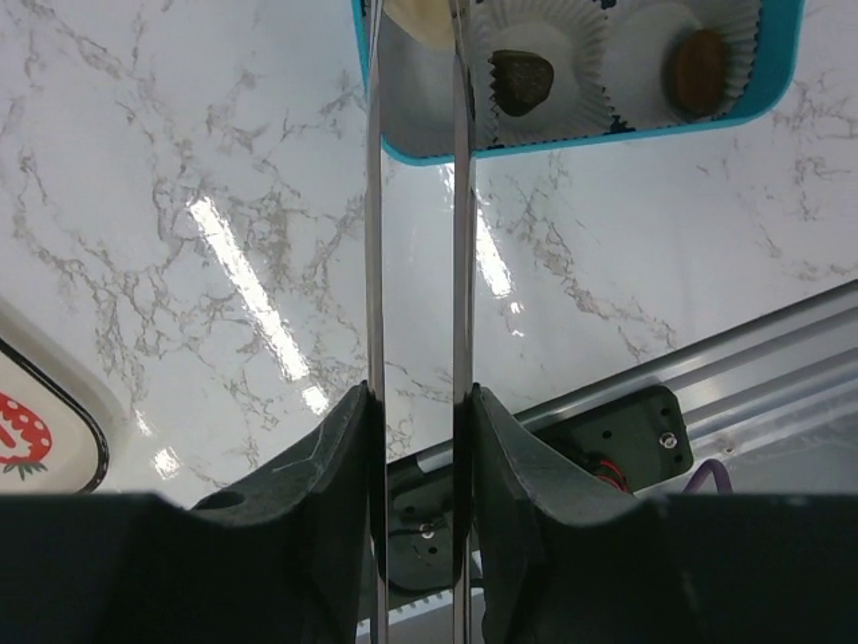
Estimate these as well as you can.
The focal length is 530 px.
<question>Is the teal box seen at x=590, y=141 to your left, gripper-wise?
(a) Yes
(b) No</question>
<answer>(b) No</answer>
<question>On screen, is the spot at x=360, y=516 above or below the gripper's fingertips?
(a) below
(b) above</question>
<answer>(a) below</answer>
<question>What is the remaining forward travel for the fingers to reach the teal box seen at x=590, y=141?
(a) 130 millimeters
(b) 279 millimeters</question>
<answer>(a) 130 millimeters</answer>
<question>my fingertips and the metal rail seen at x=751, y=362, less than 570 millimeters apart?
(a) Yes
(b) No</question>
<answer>(a) Yes</answer>
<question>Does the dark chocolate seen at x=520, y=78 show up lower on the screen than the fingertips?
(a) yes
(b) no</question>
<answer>(b) no</answer>
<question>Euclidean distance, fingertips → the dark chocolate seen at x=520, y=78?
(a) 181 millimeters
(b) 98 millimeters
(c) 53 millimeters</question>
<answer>(a) 181 millimeters</answer>
